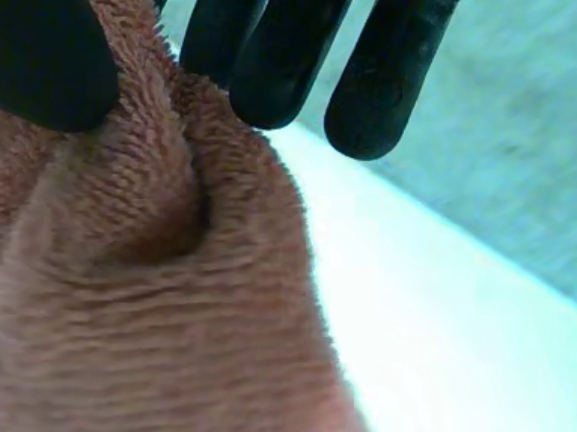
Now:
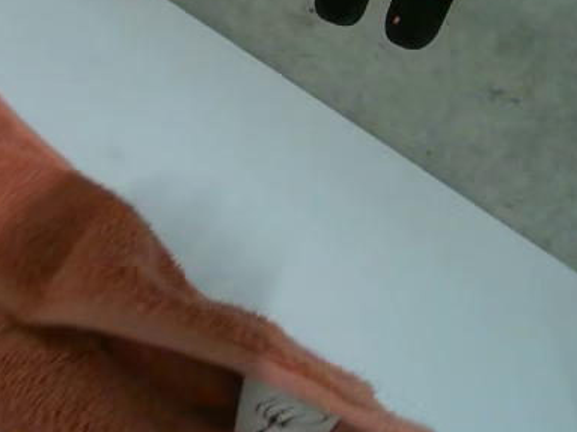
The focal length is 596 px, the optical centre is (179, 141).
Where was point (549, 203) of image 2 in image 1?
[566, 252]
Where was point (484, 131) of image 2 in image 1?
[501, 185]
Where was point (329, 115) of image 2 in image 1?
[356, 169]
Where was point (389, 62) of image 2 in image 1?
[410, 121]
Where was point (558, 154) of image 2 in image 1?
[572, 206]
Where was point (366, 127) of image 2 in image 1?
[391, 180]
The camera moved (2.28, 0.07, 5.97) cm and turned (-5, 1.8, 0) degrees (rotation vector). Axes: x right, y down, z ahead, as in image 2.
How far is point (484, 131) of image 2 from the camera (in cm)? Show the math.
Same point in image 1: (501, 185)
Lens distortion: small
Without the rotation = (501, 185) rotated by (5, -1.8, 0) degrees = (476, 133)
Shift in x = 476 - 484 = -8 px, too small to triangulate
Estimated depth ≈ 60.1 cm
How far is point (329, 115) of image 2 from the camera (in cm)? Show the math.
Same point in image 1: (356, 169)
Lens distortion: small
Without the rotation = (356, 169) rotated by (5, -1.8, 0) degrees = (336, 117)
Shift in x = 336 - 329 = 7 px, too small to triangulate
Estimated depth ≈ 63.4 cm
